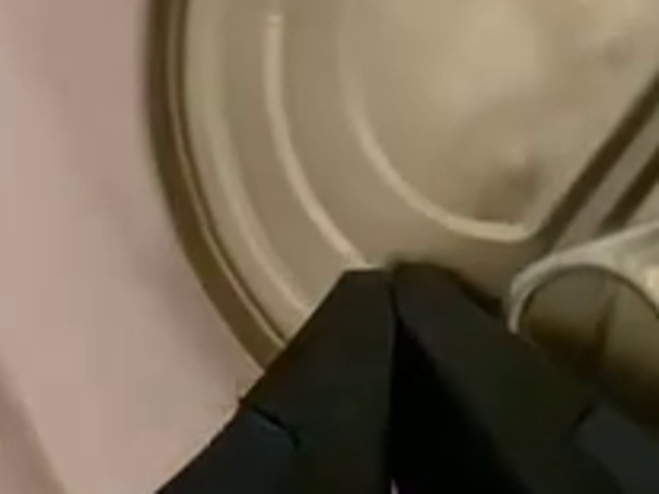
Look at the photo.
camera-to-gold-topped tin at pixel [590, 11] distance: 0.101 m
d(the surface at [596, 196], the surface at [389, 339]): 0.029 m
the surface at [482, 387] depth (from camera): 0.080 m
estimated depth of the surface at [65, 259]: 0.146 m
